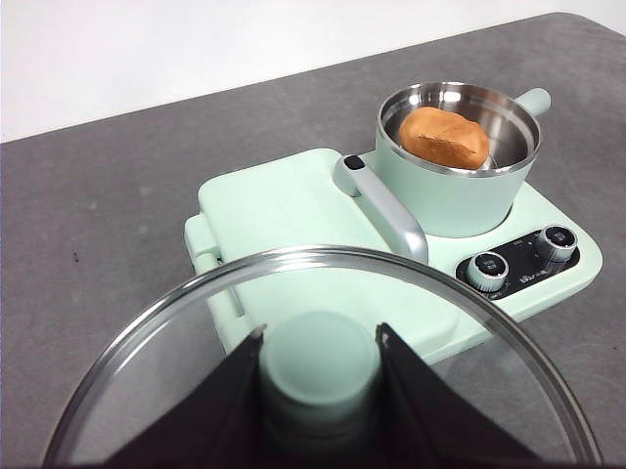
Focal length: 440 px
- point column 24, row 388 z distance from camera: 400 millimeters
- depth to point column 292, row 251: 188 millimeters
- depth to point column 574, row 161: 625 millimeters
